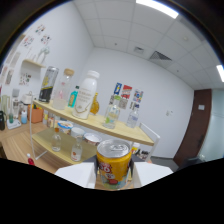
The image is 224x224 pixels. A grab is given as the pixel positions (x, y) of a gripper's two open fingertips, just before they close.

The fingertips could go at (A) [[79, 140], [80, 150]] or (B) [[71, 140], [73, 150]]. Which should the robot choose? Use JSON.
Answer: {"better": "A", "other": "slips"}

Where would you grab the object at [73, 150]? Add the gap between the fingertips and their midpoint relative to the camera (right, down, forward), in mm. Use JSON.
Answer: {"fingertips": [[69, 144], [86, 146]], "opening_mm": 60, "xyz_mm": [-116, 114, 269]}

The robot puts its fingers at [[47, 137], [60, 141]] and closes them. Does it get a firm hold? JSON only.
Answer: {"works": false, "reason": "misses"}

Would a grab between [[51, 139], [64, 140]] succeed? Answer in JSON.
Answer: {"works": false, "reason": "misses"}

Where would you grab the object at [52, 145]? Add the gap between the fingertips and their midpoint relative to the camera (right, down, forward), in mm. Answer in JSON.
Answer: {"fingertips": [[50, 135], [62, 136]], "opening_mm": 48, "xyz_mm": [-204, 87, 268]}

